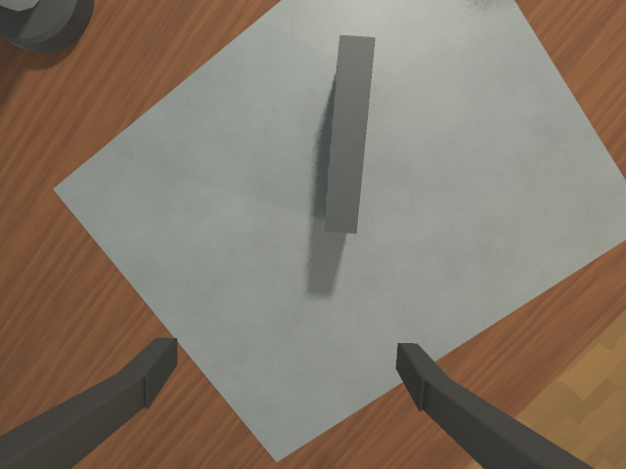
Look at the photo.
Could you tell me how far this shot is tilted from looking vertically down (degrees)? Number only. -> 9
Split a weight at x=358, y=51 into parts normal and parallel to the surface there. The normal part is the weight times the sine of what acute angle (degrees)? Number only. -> 90
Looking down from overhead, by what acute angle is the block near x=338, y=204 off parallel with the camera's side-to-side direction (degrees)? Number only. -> 86
